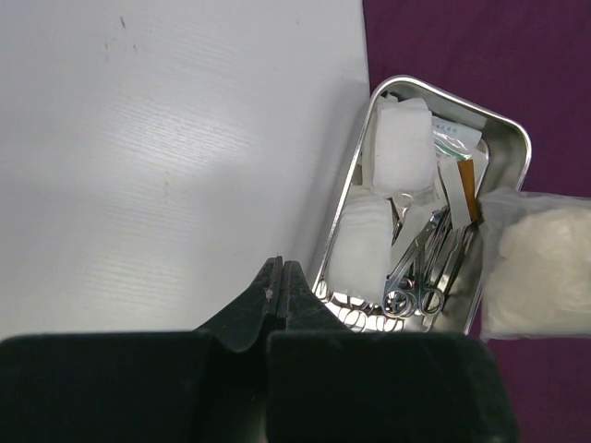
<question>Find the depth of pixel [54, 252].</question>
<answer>about 28.8cm</answer>
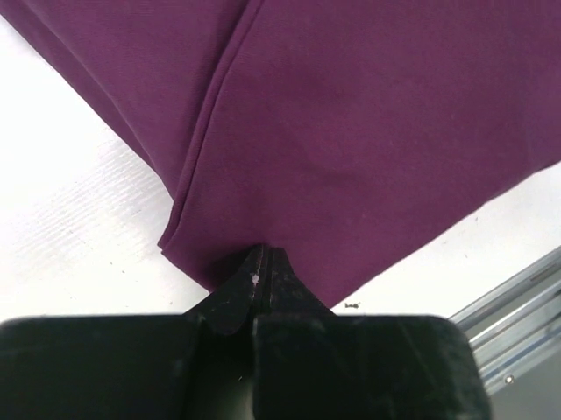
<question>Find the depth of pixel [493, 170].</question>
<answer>about 19.3cm</answer>
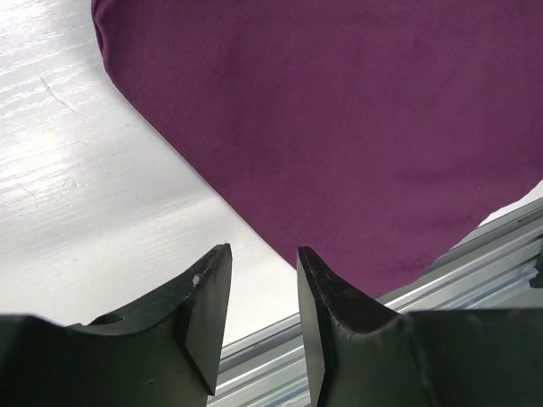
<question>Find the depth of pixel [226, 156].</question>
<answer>about 17.2cm</answer>
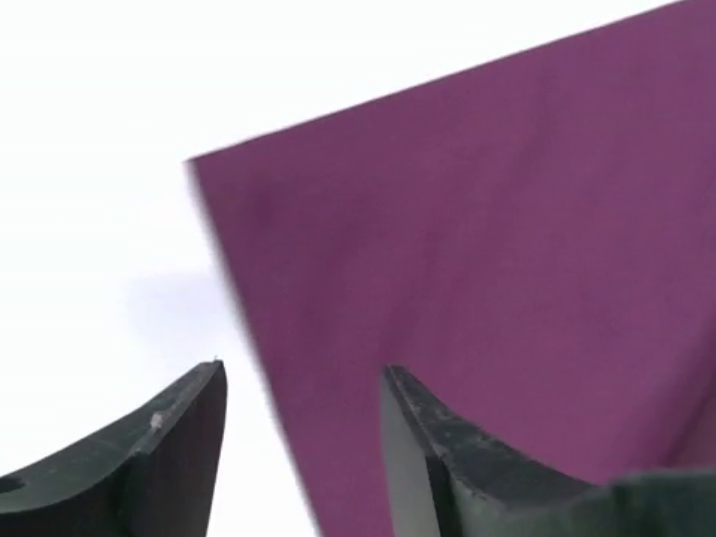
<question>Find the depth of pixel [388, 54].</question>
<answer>about 21.2cm</answer>
